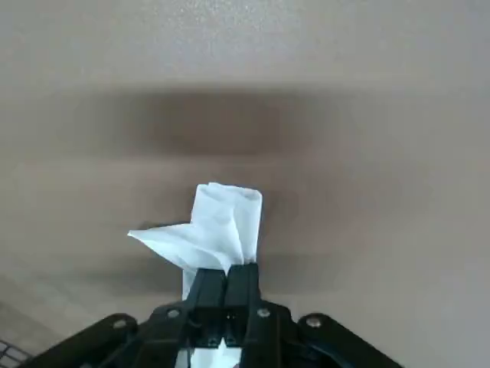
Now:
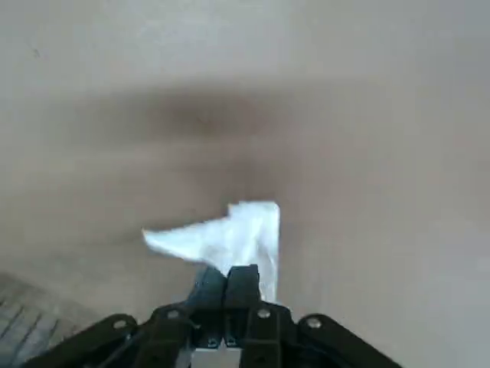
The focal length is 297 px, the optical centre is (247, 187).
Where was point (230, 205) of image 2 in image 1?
[197, 186]
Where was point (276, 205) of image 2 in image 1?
[259, 194]
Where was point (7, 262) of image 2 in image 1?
out of view
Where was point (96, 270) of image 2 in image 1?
[9, 249]
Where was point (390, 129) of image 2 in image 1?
[443, 104]
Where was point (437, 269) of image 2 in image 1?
[476, 317]
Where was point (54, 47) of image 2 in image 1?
out of view
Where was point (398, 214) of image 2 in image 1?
[433, 233]
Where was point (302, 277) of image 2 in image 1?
[288, 300]
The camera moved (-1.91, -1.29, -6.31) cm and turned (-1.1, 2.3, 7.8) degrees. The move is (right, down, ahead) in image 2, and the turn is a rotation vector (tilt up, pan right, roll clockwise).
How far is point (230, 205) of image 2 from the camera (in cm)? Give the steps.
Match in image 1: (197, 186)
Lens distortion: small
Without the rotation = (197, 186) rotated by (1.1, -2.3, -7.8) degrees = (185, 188)
Disparity in x = 185 - 230 = -45 px
Pixels from centre = 185 - 247 = -62 px
Depth = (focal length * move right - pixels from centre * move ahead) / disparity = (297 * (-1.91) - (-62) * (-6.31)) / (-45) = (-567.27 - 391.22) / (-45) = -958.49 / (-45) = 21.3 cm
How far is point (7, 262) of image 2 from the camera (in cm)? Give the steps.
Match in image 1: out of view, so can't triangulate
Depth: about 21.2 cm
